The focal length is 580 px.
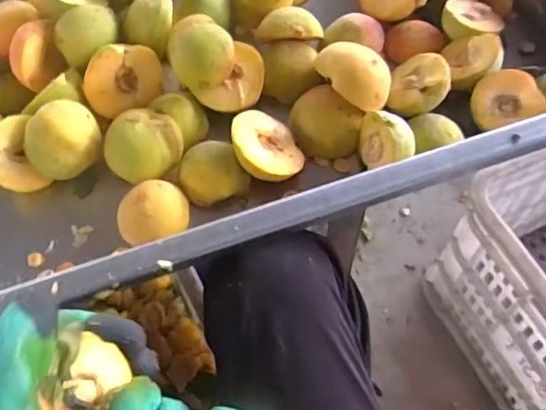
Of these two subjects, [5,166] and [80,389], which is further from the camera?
[5,166]

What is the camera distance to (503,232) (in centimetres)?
60.2

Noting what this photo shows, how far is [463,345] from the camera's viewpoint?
0.823 meters

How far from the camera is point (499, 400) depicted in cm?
79.6

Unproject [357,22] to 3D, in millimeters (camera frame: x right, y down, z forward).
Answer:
(78, -169, 532)

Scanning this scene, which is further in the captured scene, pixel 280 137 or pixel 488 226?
pixel 488 226

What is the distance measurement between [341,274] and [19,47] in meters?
0.333

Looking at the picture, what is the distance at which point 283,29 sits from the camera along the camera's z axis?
51.0 centimetres

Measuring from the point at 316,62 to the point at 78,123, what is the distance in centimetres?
20.8

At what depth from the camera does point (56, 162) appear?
0.461m

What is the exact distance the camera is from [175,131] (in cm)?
46.8

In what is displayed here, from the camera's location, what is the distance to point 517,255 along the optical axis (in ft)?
1.956

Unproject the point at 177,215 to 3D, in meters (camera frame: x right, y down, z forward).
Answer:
(-0.076, 0.008, 0.455)

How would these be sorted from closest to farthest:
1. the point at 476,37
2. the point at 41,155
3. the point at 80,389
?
the point at 80,389 < the point at 41,155 < the point at 476,37

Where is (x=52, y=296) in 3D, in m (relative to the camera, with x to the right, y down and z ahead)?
(-0.150, 0.062, 0.389)

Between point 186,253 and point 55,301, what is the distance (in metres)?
0.095

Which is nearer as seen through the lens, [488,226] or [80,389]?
[80,389]

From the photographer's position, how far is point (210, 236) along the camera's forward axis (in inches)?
15.97

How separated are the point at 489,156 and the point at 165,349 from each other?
0.387 meters

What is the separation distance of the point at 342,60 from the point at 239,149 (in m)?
0.115

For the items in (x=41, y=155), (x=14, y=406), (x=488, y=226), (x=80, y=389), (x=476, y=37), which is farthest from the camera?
(x=488, y=226)

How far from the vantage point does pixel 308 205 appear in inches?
16.50

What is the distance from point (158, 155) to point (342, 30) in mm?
212
